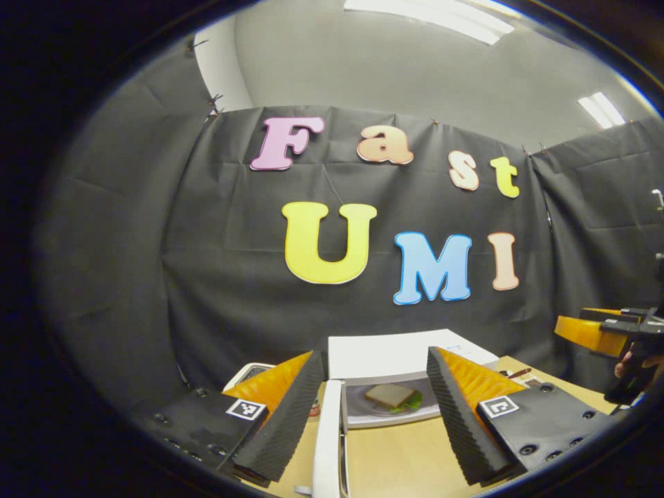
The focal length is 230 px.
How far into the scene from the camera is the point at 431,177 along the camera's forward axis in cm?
86.6

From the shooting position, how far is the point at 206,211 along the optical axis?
30.44 inches

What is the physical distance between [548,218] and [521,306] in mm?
630

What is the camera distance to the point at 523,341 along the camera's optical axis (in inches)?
28.31

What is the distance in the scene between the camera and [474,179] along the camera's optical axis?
87.3 centimetres

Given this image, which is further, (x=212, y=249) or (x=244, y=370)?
(x=212, y=249)

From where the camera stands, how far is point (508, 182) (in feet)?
2.876

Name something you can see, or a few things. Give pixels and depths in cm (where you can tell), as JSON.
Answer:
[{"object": "small bottle", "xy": [313, 410]}, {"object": "white microwave", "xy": [393, 354], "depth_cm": 50.0}]

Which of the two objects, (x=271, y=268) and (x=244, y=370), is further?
(x=271, y=268)

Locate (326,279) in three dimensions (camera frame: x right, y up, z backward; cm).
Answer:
(-2.0, -12.1, -78.1)

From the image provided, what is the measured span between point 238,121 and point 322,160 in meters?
0.545

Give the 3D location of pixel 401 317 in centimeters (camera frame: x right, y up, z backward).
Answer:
(25.8, -29.8, -77.7)

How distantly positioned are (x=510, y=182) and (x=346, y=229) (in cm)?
98.0

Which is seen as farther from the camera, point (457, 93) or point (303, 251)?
point (457, 93)

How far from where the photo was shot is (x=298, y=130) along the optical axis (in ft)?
2.943

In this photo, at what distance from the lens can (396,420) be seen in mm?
434

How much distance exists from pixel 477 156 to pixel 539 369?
1417 mm

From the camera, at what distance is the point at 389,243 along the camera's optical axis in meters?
0.825
